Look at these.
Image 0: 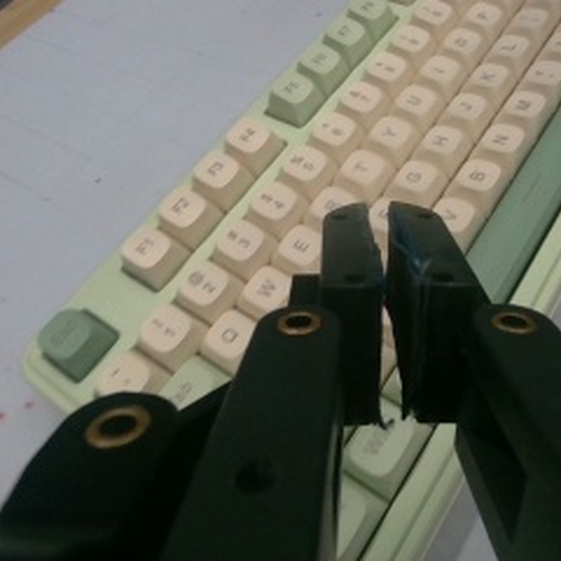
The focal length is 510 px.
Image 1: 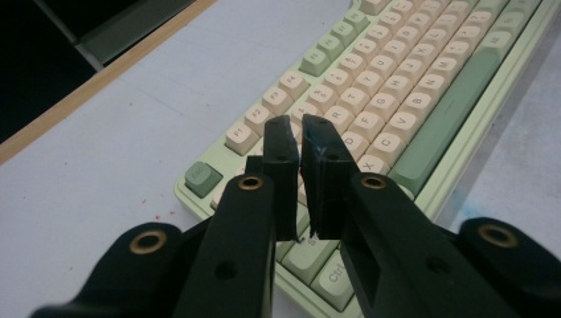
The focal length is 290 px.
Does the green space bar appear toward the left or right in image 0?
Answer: right
